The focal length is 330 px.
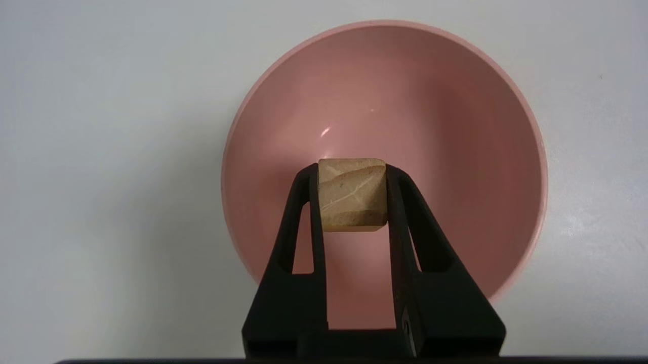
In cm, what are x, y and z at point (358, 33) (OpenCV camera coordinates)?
(1.7, -7.4, 16.0)

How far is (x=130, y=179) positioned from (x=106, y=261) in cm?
7.1

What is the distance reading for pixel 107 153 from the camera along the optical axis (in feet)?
0.91

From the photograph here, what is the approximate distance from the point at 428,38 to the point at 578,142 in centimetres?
12.4

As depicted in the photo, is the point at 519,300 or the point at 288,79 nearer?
the point at 288,79

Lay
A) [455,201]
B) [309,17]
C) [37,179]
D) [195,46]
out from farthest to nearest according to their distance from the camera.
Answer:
[37,179], [195,46], [309,17], [455,201]

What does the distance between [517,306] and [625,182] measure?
0.10m

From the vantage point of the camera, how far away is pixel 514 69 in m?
0.21

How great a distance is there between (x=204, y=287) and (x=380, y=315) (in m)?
0.14

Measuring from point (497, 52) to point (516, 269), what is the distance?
15.0 centimetres

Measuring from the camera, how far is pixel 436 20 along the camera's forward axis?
0.731 feet

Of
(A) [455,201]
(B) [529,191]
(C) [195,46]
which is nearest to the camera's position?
(B) [529,191]

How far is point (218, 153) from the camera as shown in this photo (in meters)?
0.25

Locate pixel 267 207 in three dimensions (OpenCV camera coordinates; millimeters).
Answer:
(-32, 13, 189)

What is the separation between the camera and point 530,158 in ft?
0.46

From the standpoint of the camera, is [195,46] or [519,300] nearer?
[519,300]

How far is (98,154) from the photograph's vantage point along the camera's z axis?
0.28 m

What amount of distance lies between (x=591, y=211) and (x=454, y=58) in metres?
0.13

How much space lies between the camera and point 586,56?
7.91 inches

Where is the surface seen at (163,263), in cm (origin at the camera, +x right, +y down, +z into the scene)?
(-12.7, 6.3, 25.7)

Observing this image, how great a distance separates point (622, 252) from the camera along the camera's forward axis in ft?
0.62

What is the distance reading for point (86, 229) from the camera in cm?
27.6
